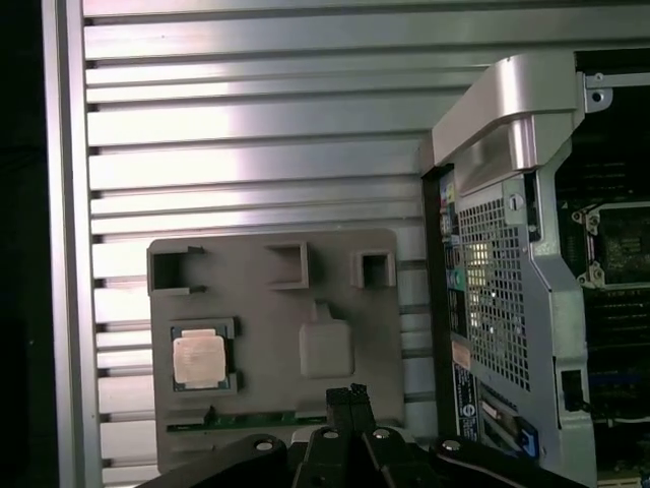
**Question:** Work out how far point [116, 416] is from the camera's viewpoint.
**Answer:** 35.5 cm.

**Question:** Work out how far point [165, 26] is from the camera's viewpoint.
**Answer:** 36.8 cm.

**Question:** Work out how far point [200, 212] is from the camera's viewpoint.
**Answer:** 36.3 cm.

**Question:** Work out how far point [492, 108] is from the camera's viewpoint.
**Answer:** 21.1 cm.

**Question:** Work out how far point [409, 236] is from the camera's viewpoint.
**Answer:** 36.6 cm.

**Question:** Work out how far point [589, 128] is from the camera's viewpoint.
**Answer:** 32.1 cm.

